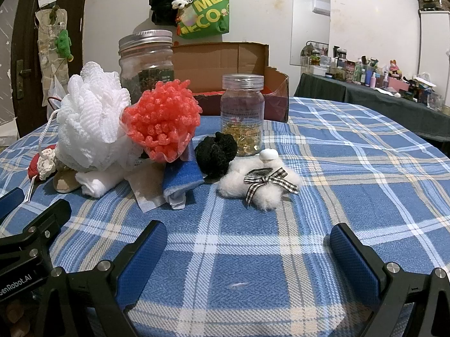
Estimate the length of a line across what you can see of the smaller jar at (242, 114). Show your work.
Actual size ≈ 4.2 cm
Opposite edges: (220, 114), (263, 114)
Size in the image = 263 - 220 = 43 px
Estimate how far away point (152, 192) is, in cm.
13.2
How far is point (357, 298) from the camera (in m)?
0.069
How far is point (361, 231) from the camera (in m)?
0.109
